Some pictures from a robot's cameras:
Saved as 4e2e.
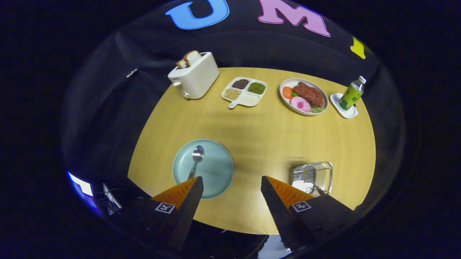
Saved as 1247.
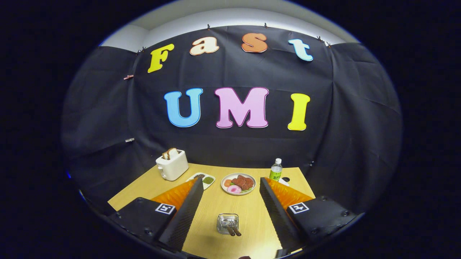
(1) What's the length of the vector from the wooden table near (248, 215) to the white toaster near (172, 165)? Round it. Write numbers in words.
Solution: Fifty-five centimetres.
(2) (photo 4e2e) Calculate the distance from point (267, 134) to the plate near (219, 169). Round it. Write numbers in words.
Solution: Nineteen centimetres.
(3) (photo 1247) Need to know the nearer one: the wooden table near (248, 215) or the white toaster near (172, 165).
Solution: The wooden table.
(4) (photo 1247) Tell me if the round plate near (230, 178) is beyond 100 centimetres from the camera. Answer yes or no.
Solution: No.
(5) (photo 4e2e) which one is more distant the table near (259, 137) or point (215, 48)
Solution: Point (215, 48).
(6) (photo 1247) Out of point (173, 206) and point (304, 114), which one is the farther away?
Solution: Point (304, 114).
